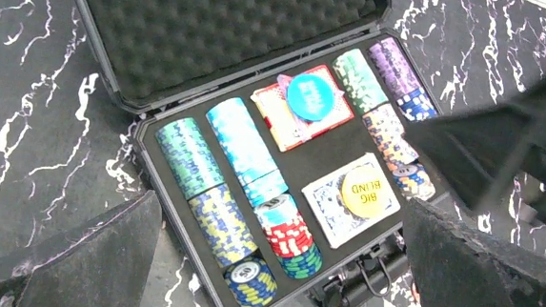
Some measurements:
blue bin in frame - 0
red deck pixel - <275, 116>
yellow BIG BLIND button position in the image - <365, 190>
